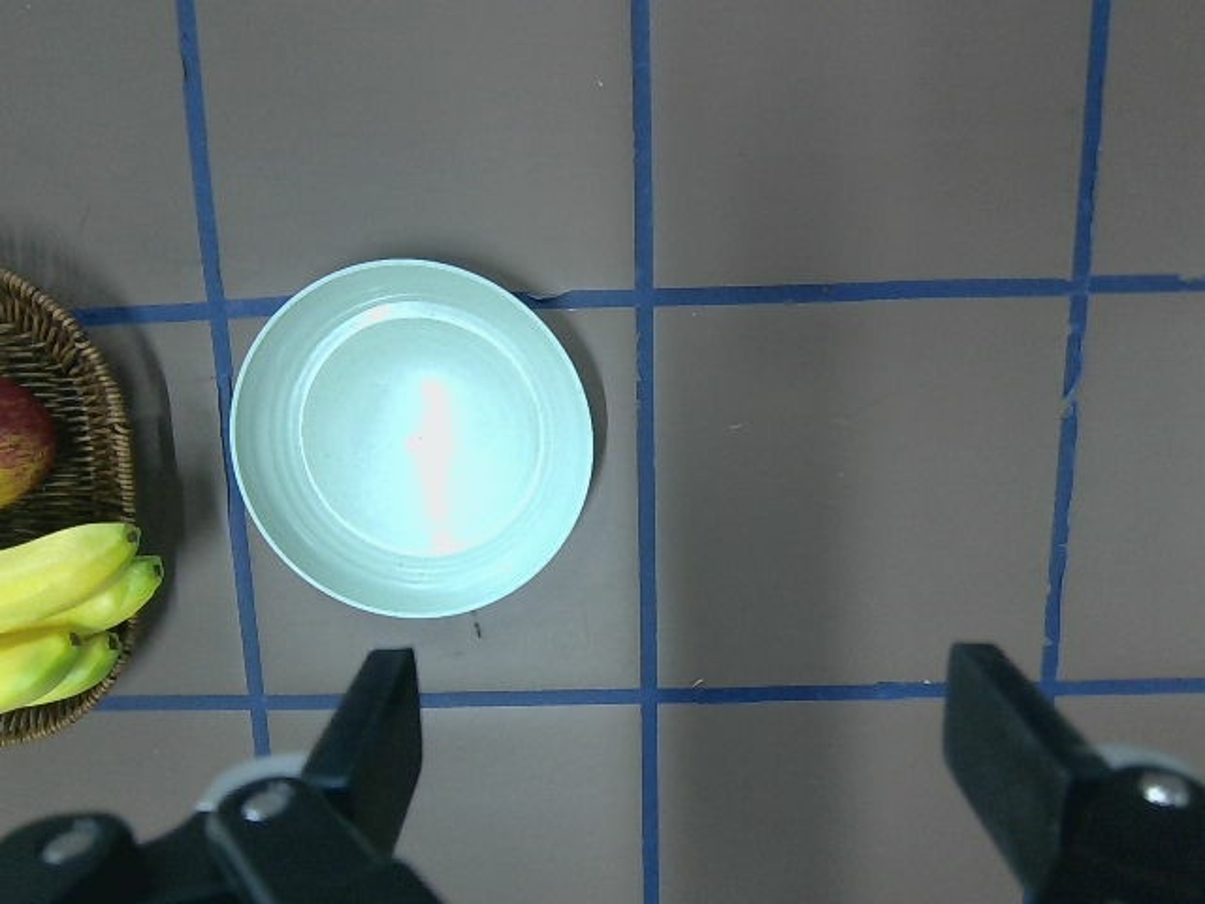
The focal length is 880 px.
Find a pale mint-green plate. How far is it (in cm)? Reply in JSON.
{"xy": [411, 437], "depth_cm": 49.5}
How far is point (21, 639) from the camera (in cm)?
44.3
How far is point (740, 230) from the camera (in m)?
0.477
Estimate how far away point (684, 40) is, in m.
0.458
